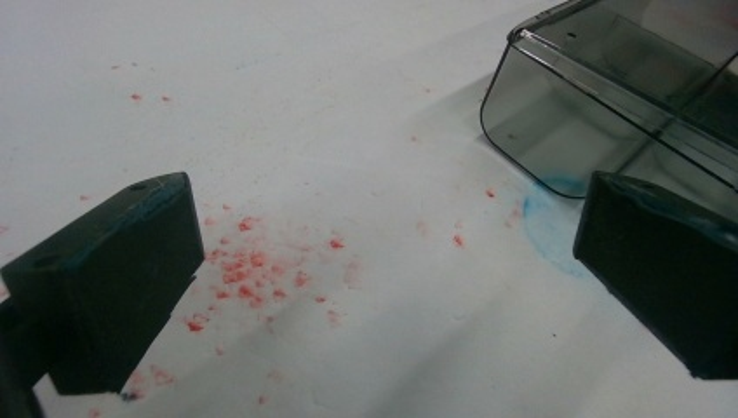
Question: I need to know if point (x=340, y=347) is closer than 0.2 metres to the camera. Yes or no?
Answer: yes

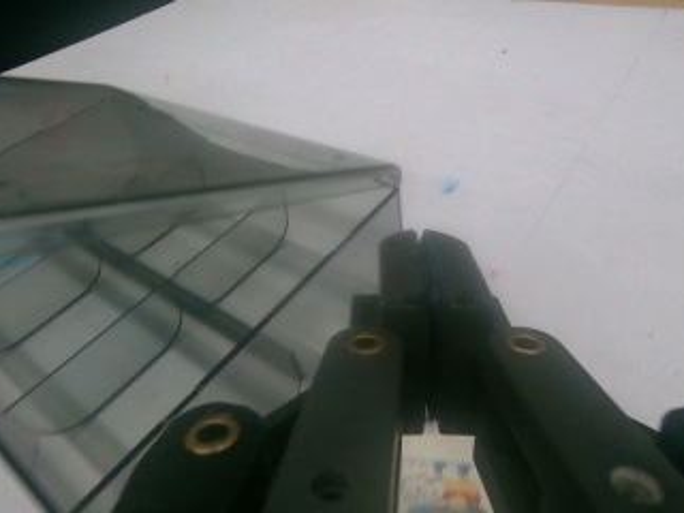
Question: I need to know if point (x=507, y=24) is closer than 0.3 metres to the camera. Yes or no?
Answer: no

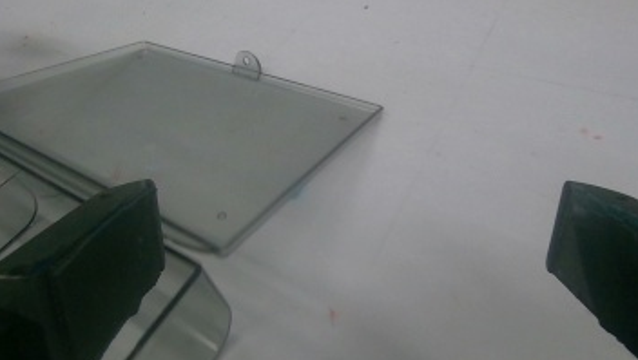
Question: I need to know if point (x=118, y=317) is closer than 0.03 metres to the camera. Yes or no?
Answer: no

